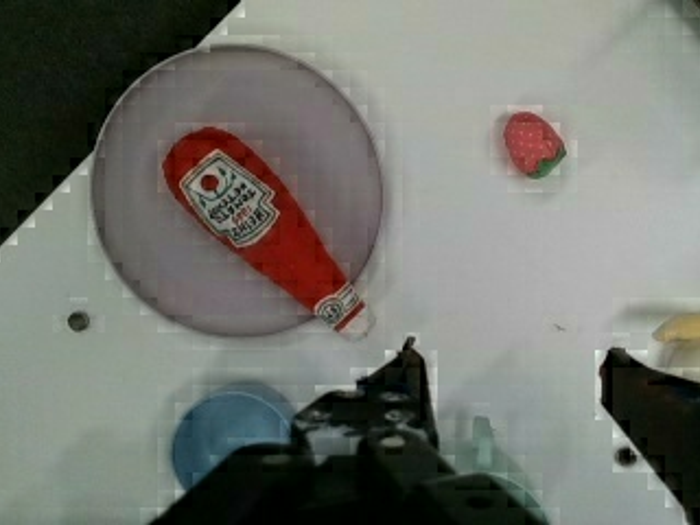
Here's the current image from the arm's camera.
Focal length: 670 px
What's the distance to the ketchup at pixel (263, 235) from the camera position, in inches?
about 20.7 inches
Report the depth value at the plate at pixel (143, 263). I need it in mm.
about 563 millimetres
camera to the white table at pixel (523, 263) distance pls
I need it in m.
about 0.594 metres
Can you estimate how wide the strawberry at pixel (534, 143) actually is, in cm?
about 5.9 centimetres
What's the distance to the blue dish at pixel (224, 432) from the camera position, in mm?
about 549 millimetres
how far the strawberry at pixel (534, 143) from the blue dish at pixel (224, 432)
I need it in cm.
about 35.4 centimetres
